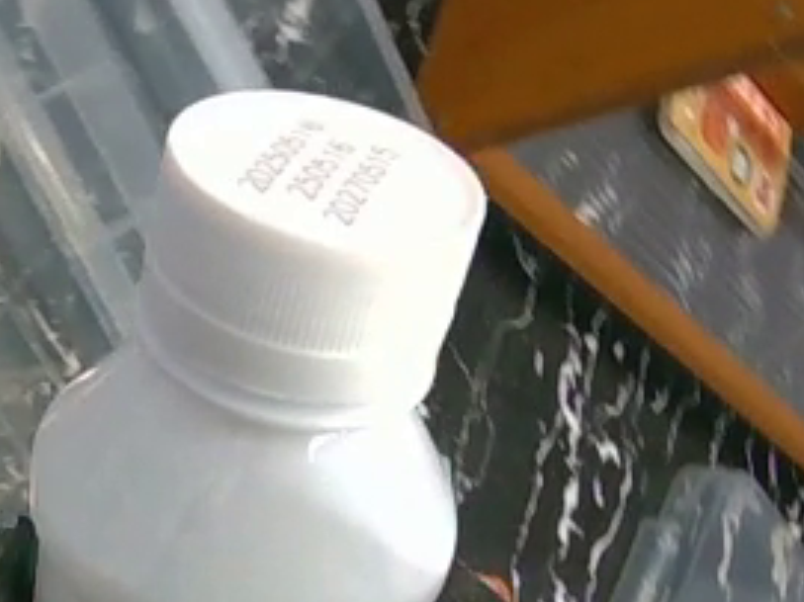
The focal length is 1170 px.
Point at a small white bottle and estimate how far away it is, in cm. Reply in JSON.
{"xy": [241, 505], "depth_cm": 10.4}
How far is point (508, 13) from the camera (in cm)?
43.5
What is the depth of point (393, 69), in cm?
42.8
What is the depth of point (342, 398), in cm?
10.0
